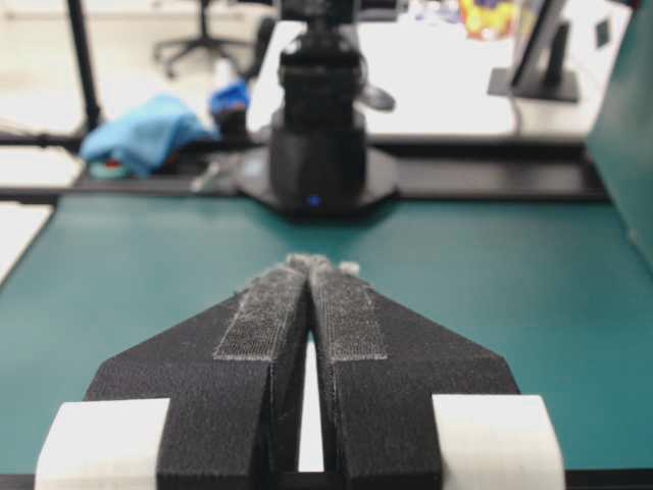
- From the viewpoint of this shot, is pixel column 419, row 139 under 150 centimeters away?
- Yes
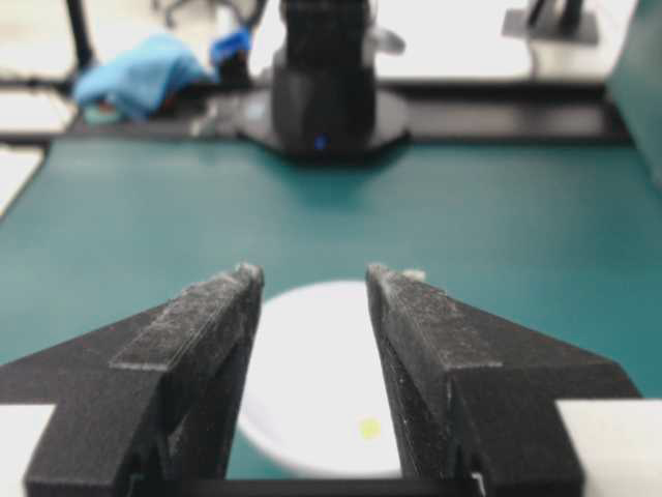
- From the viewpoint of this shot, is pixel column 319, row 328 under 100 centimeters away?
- Yes
